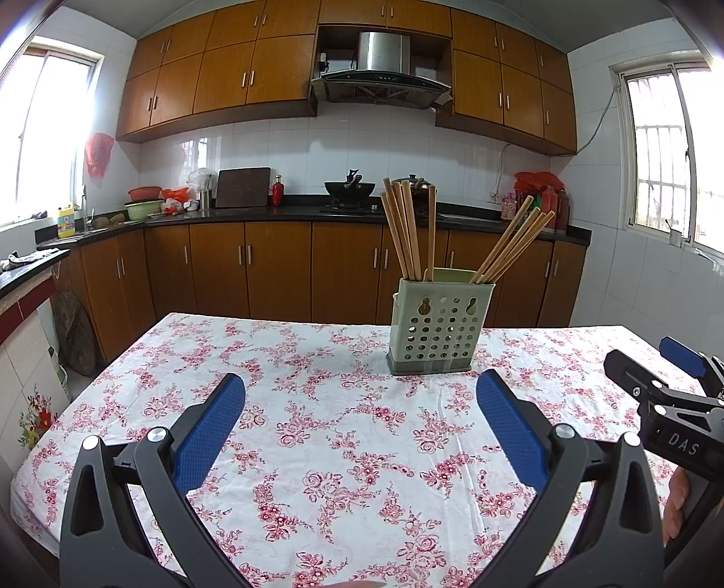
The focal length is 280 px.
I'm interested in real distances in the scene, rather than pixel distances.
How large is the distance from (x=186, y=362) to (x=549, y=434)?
0.439 m

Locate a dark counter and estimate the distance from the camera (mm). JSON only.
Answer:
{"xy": [254, 213], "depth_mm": 1491}

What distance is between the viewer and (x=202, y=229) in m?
1.398

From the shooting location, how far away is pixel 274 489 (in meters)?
0.196

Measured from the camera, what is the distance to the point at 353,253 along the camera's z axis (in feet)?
4.920

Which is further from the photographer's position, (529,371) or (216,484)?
(529,371)

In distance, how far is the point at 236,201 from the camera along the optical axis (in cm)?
181.0

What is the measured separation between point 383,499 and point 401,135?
6.922ft

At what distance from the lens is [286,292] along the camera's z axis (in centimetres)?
155.6

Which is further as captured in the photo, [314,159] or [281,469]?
[314,159]

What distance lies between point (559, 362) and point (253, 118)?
219.1cm

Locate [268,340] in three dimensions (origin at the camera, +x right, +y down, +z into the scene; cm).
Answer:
(-15.4, 7.8, 44.2)

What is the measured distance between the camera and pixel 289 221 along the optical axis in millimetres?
1421

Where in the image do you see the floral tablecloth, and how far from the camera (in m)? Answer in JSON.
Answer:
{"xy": [317, 430], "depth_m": 0.276}

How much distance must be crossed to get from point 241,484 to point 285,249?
1377mm

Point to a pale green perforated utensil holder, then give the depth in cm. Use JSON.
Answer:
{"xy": [437, 330], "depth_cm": 36.7}

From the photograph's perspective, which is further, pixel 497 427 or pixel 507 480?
pixel 507 480

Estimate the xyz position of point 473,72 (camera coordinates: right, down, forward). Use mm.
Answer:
(748, -1480, 1314)

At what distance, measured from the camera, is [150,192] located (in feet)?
5.130

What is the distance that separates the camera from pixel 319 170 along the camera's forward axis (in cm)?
185.7
